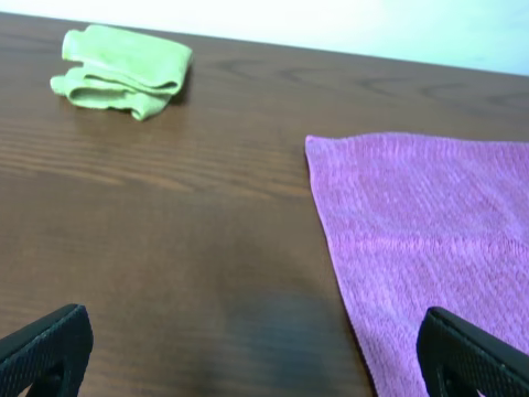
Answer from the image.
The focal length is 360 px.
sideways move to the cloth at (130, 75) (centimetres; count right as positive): -13
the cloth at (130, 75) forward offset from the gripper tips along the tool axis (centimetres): 32
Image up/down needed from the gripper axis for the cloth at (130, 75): up
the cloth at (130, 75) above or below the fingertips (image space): above
